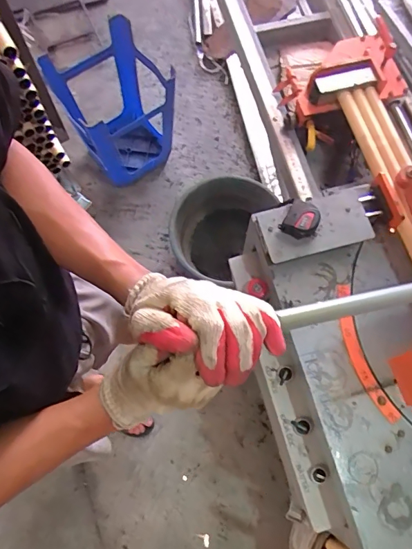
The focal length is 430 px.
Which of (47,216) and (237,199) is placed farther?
(237,199)

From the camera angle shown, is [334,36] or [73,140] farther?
[73,140]

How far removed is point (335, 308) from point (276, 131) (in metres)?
0.646

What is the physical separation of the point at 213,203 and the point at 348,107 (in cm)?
69.0

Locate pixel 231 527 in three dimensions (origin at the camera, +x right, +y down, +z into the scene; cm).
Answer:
(7.7, 75.4, 128.3)

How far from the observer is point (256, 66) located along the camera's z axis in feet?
3.502

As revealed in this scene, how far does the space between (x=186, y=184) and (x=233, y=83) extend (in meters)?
0.495

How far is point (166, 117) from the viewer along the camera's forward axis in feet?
4.789

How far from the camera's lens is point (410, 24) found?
5.665ft

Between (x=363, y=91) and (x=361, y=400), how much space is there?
0.641 m

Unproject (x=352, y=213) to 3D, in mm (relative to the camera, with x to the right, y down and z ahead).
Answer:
(280, -117, 824)

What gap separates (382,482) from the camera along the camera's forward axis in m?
0.696

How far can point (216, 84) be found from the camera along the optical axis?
1.774 metres

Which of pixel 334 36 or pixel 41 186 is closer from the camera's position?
pixel 41 186

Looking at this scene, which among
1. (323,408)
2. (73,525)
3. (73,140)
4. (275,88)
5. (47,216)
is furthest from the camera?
(73,140)

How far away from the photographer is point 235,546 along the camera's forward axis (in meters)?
1.264

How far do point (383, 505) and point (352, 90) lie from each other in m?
0.799

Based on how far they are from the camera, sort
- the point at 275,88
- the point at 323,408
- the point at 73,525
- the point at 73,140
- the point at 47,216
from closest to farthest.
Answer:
the point at 47,216 < the point at 323,408 < the point at 275,88 < the point at 73,525 < the point at 73,140

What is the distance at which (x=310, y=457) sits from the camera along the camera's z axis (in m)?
0.785

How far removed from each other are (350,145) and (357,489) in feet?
2.375

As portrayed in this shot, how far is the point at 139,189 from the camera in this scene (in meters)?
1.654

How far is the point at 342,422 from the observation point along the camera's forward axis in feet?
2.381

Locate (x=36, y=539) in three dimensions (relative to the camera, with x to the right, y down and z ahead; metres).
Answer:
(-0.507, 0.795, 1.290)
